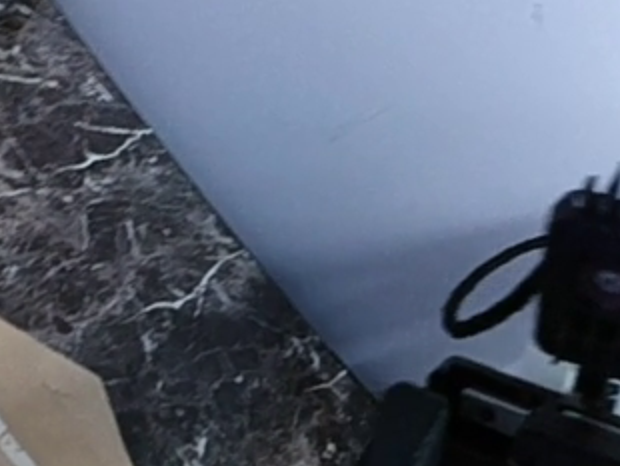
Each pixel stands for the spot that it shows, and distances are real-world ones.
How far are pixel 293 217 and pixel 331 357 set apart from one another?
17.4 cm

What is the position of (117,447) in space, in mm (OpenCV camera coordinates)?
(-120, 128, 396)

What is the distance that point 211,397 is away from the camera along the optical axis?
1.778 ft

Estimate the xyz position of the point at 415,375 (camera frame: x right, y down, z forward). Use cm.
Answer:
(12.1, 16.4, 77.6)

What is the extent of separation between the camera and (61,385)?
15.65 inches

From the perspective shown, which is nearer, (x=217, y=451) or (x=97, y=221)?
(x=217, y=451)

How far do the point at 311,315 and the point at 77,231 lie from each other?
1.102ft

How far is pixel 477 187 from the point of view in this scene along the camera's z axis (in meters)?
0.713

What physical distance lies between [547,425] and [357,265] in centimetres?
59.4

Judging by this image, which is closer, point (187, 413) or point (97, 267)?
point (187, 413)

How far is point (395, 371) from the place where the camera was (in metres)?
0.784

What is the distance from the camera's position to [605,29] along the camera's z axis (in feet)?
2.076

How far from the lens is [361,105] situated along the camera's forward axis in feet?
2.449

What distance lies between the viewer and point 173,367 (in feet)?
1.756

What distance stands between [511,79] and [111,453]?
52.6 centimetres

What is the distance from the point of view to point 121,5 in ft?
2.774

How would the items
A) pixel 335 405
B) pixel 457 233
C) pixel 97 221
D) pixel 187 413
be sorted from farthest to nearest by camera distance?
pixel 457 233, pixel 335 405, pixel 97 221, pixel 187 413

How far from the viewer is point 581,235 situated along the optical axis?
0.149 meters

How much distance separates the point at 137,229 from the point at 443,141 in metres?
0.329

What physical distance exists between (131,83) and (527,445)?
0.776 metres

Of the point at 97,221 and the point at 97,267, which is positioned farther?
the point at 97,221

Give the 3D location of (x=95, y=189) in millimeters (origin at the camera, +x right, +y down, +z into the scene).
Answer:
(-198, -42, 612)

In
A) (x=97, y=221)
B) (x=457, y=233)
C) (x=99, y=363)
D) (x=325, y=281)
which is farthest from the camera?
(x=325, y=281)
